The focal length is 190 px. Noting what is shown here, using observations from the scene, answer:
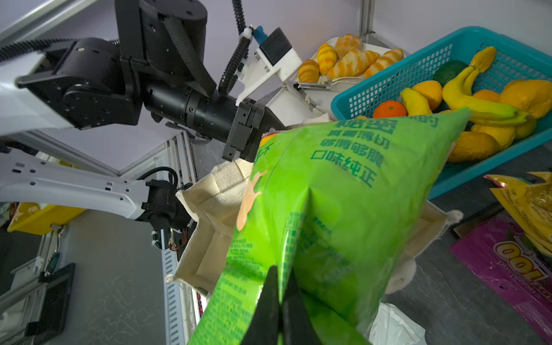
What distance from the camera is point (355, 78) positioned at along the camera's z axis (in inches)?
21.11

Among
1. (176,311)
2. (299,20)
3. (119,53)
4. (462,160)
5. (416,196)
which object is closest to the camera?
(416,196)

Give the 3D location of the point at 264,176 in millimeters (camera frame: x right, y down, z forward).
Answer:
(-8, 5, 109)

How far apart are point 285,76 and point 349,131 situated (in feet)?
0.478

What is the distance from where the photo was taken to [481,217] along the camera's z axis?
0.984 feet

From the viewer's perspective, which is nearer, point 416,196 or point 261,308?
point 261,308

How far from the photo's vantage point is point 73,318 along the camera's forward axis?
1.626 feet

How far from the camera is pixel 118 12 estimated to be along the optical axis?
158mm

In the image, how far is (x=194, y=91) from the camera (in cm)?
22.3

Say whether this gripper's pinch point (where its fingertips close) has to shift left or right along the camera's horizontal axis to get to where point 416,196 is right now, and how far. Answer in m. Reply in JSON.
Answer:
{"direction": "right", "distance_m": 0.065}

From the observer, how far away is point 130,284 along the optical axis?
0.492 m

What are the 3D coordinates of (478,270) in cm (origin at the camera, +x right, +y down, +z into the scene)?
(28.9, 14.1, 28.0)

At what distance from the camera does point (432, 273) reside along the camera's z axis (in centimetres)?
33.5

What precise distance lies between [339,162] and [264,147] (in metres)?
0.056

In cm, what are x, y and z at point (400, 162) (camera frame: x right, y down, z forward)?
(5.7, -0.2, 9.0)

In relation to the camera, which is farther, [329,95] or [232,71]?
[329,95]

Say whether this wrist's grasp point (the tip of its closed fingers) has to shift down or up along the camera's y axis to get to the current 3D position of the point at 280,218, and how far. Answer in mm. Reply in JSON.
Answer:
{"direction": "up", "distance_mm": 29}

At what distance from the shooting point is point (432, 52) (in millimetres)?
427

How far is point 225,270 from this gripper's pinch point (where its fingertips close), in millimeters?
34

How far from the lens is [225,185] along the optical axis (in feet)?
0.877

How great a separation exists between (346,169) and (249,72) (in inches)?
7.18

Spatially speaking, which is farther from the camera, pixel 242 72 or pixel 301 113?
pixel 301 113

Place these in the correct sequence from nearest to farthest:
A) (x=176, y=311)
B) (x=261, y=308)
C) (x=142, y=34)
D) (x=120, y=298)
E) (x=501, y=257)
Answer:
(x=261, y=308) < (x=142, y=34) < (x=501, y=257) < (x=176, y=311) < (x=120, y=298)

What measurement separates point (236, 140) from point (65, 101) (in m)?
0.161

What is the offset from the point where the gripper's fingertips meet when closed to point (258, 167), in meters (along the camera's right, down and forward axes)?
(-0.011, -0.050, 0.025)

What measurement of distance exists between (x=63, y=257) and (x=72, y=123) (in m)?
0.666

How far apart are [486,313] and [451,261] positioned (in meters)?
0.072
